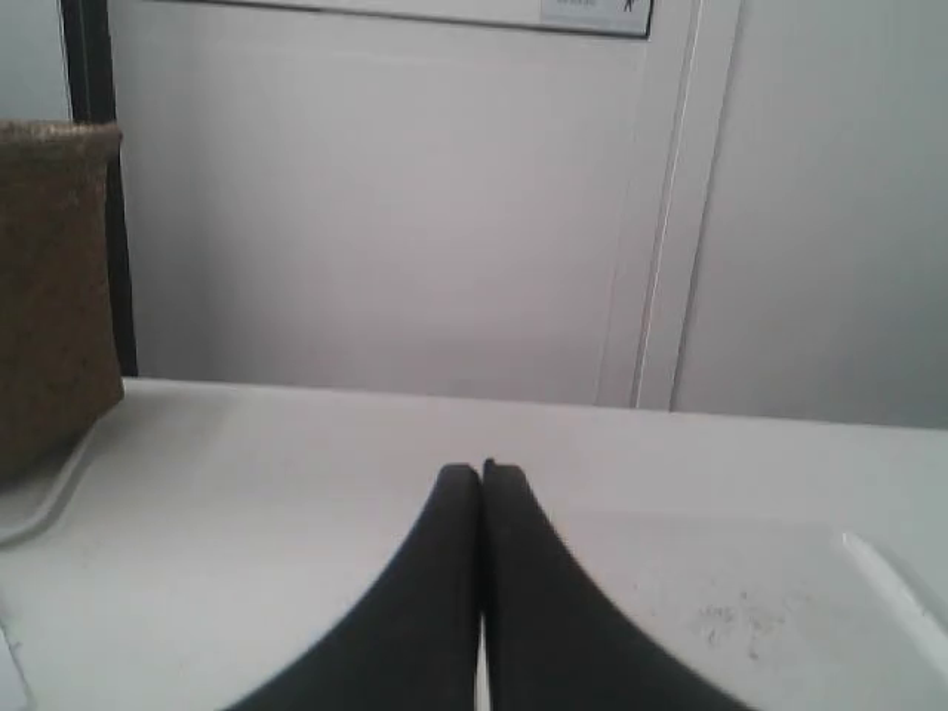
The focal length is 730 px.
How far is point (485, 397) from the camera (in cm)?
110.9
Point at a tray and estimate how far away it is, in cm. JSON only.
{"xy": [874, 571], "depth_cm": 52.2}
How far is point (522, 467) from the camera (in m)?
0.642
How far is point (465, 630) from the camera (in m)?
0.073
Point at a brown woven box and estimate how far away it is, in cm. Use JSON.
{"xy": [52, 282], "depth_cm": 53.6}
